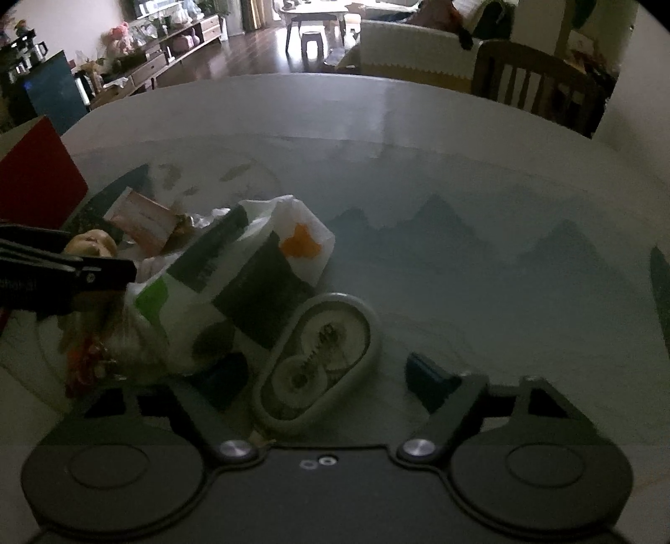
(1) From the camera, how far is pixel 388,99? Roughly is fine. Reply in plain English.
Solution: The distance from the camera to pixel 388,99 is 32 cm.
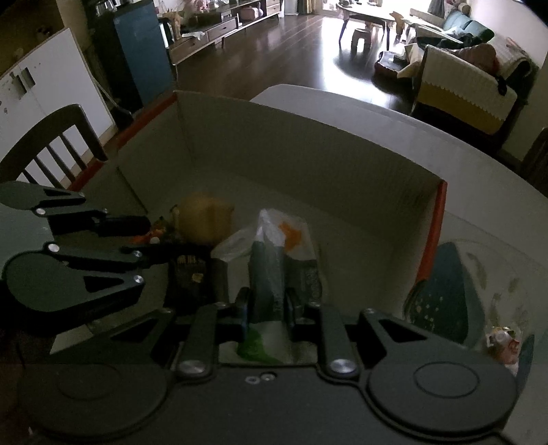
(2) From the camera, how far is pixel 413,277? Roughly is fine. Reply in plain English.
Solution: The distance from the camera to pixel 413,277 is 14 cm.
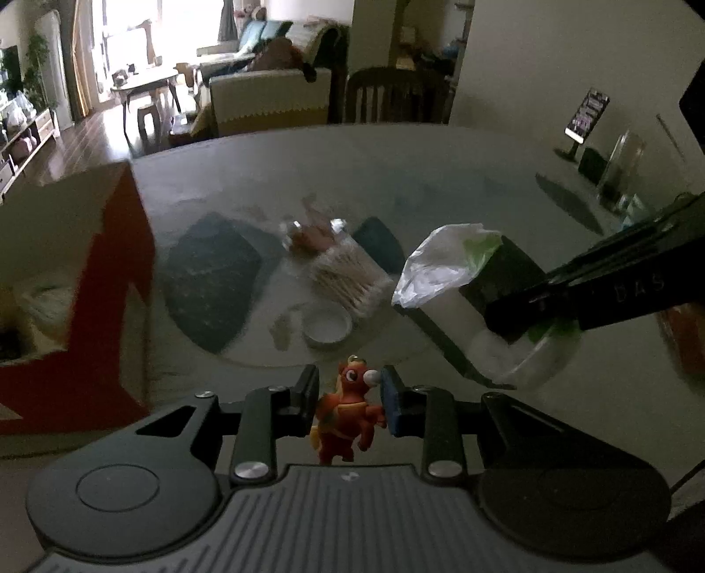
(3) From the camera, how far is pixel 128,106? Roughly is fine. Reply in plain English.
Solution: The distance from the camera to pixel 128,106 is 247 cm.
